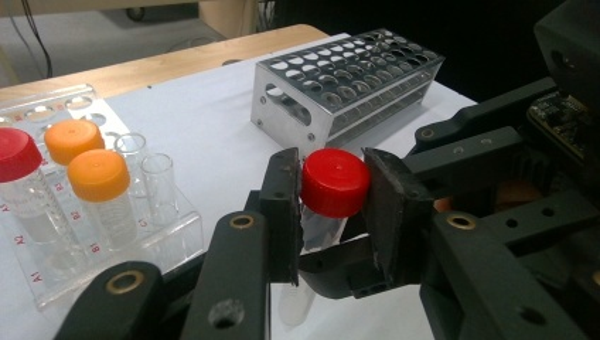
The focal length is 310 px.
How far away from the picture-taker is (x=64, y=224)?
0.498ft

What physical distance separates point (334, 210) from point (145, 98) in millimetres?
329

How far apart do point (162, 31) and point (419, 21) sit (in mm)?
1614

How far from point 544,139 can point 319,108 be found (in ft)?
0.608

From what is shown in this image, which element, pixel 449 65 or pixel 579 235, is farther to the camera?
pixel 449 65

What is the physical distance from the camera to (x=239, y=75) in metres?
0.422

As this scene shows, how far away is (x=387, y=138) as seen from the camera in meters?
0.381

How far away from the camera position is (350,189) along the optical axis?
3.58 inches

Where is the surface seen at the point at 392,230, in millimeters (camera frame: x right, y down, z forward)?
(23, 15, 76)

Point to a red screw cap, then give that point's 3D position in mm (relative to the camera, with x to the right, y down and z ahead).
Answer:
[334, 182], at (11, 4, 91)

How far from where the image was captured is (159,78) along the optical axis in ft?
1.382

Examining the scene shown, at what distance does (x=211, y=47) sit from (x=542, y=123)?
0.499 metres

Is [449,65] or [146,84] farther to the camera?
[449,65]

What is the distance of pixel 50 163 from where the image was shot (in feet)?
0.595

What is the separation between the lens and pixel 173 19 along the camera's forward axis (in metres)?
2.114

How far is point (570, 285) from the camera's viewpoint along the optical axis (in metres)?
0.071

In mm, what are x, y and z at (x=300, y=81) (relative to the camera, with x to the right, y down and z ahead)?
(2, -85, 296)

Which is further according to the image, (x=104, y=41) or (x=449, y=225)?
(x=104, y=41)
